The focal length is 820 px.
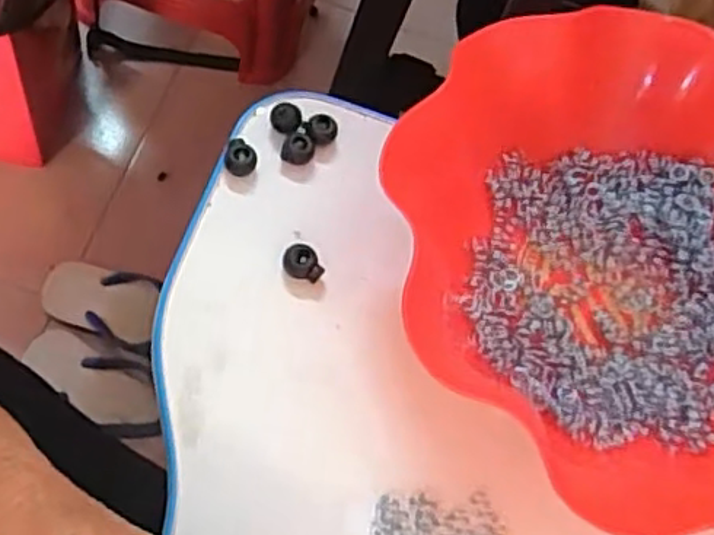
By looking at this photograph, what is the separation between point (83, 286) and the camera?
3.268 ft

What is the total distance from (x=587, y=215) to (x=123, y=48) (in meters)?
0.910

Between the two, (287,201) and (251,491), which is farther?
(287,201)

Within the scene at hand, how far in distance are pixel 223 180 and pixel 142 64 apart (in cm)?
83.8

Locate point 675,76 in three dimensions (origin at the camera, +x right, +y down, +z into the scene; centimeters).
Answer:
(15.2, -9.4, 41.5)

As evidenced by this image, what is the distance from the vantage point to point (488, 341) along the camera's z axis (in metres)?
0.375

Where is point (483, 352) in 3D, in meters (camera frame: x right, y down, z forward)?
(0.052, 0.034, 0.371)

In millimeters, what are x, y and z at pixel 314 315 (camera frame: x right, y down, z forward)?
(-21, 20, 373)

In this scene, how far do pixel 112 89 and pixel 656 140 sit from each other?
2.929 feet

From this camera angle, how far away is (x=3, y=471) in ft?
0.870

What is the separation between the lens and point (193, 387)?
1.145ft

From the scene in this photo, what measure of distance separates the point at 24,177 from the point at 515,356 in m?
0.852

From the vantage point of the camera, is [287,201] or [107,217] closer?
[287,201]

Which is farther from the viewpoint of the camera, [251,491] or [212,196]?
[212,196]

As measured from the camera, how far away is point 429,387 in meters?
0.370

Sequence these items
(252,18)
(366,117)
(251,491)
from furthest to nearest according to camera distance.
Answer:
(252,18), (366,117), (251,491)

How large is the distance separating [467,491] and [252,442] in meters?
0.089

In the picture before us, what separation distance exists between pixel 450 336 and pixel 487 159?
9.2 cm

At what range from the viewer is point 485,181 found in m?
0.404

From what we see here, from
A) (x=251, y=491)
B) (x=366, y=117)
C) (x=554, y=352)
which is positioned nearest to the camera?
(x=251, y=491)

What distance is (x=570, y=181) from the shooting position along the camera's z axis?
0.417m

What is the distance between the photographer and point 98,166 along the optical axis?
1.089 m

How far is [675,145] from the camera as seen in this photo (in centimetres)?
42.4
